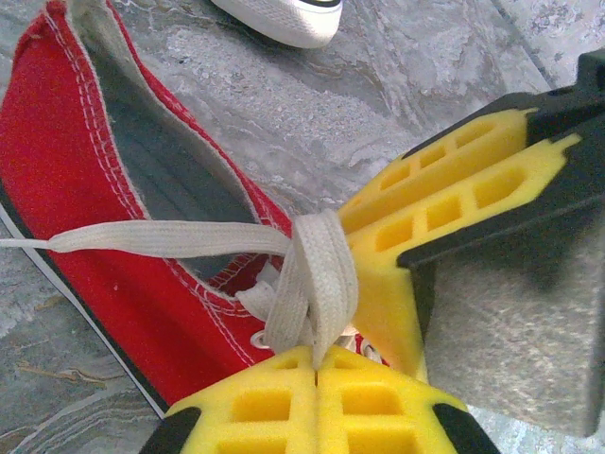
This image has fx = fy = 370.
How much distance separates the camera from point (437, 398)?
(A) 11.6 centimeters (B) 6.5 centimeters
B

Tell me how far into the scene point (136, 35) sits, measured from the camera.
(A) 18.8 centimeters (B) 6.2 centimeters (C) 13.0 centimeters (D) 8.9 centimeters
A

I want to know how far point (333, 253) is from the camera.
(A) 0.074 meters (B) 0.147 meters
A

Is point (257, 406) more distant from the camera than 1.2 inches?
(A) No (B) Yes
B

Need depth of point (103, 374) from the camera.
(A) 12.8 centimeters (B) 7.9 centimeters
A

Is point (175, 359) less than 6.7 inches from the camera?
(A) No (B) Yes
B

